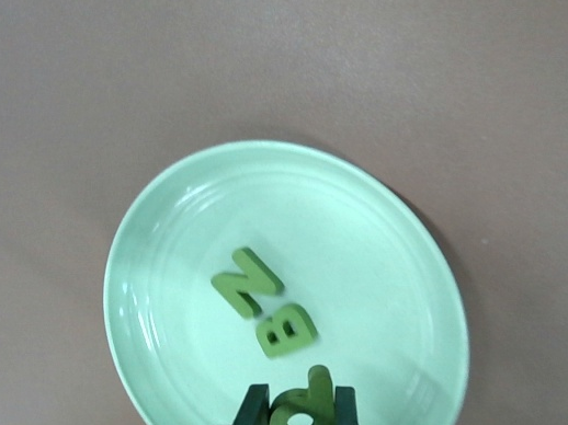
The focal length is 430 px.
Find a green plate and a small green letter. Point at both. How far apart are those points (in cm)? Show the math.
Green plate: pixel (353, 257), depth ≈ 21.7 cm
Small green letter: pixel (287, 331), depth ≈ 22.7 cm
Difference in the image plane ≈ 5.2 cm
Depth difference = 22.7 - 21.7 = 1.0 cm
Total distance = sqrt(difference in the image plane^2 + depth difference^2) = sqrt(5.2^2 + 1.0^2) = 5.3 cm
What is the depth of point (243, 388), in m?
0.256
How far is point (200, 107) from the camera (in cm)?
22.8
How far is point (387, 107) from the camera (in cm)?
20.2
